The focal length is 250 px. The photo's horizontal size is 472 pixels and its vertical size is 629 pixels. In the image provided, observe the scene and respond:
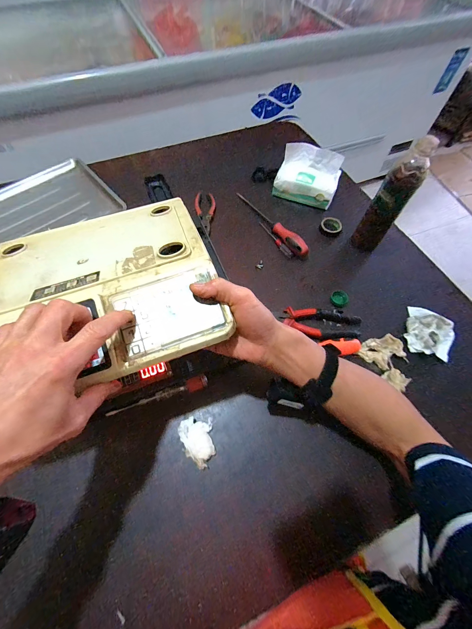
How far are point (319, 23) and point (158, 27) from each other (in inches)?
39.03

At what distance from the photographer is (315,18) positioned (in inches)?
62.29

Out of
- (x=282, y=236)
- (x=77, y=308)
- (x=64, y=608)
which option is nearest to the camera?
(x=77, y=308)

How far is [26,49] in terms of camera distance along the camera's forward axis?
125.6 cm

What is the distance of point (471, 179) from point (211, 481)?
2.769 meters

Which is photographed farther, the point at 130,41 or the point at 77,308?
the point at 130,41

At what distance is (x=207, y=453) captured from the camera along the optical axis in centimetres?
37.2

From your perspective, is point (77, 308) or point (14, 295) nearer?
point (77, 308)

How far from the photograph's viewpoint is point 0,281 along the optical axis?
13.55 inches

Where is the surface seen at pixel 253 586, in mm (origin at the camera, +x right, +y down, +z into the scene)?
(22, 341, 318)

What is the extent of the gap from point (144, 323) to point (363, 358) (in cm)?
37.7

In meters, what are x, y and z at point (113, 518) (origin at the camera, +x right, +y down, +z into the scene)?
(-0.168, 0.280, 0.349)

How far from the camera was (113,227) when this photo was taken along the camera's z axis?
42.2 cm

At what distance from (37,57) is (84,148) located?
0.664 metres

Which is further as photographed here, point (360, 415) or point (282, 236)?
point (282, 236)

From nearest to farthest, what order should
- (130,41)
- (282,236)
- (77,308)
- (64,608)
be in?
(77,308), (64,608), (282,236), (130,41)

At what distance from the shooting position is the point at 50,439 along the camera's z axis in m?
0.201

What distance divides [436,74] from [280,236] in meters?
1.797

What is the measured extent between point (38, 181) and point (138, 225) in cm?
44.6

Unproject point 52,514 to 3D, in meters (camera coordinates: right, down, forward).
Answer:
(-0.242, 0.264, 0.335)

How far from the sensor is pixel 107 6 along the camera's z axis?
4.226 ft

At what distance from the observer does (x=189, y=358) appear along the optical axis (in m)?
0.417

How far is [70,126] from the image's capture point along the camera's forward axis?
1.083m
